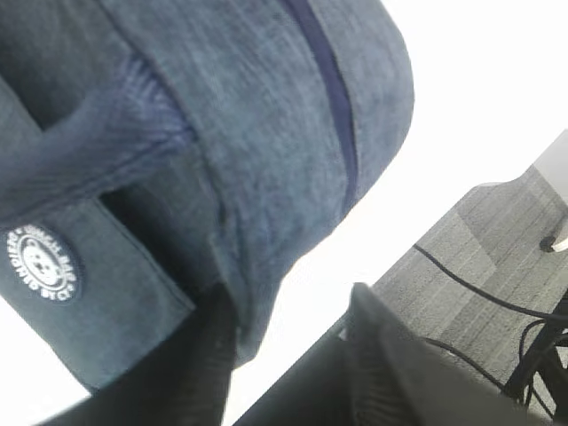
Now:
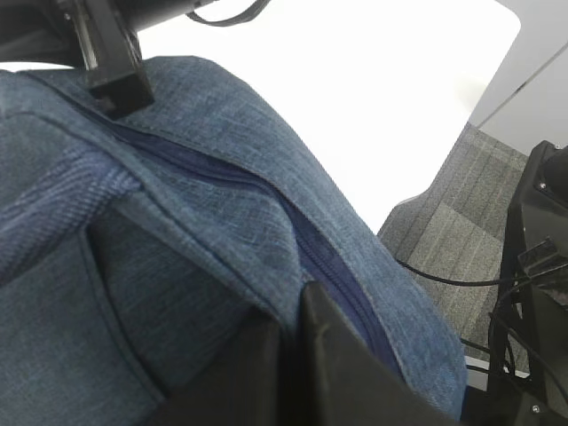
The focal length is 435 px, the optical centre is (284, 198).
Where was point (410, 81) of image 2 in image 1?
[542, 30]
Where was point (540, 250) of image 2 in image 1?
out of view
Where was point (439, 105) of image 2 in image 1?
[566, 74]
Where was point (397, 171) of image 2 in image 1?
[496, 138]
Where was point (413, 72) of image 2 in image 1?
[547, 20]
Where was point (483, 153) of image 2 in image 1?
hidden
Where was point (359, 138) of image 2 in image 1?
[464, 78]
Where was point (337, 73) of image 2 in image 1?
out of view
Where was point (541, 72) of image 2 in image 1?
out of view
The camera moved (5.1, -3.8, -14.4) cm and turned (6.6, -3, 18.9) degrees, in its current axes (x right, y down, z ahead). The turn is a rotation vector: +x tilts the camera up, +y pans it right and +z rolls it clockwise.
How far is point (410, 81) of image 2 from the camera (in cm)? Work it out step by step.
In image 1: (542, 30)
Lens distortion: small
With the camera's turn undone = (542, 30) rotated by (-6.6, 3, -18.9) degrees = (500, 5)
Parallax in x = 500 - 410 = 90 px
Pixels from centre = 500 - 284 = 216 px
Depth = (focal length * move right - pixels from centre * move ahead) / parallax = (435 * 5.1 - 216 * (-14.4)) / 90 = (2218.5 - (-3110.4)) / 90 = 5328.9 / 90 = 59.2 cm
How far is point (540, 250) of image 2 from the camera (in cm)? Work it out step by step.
In image 1: out of view, so can't triangulate
Depth: about 52.7 cm
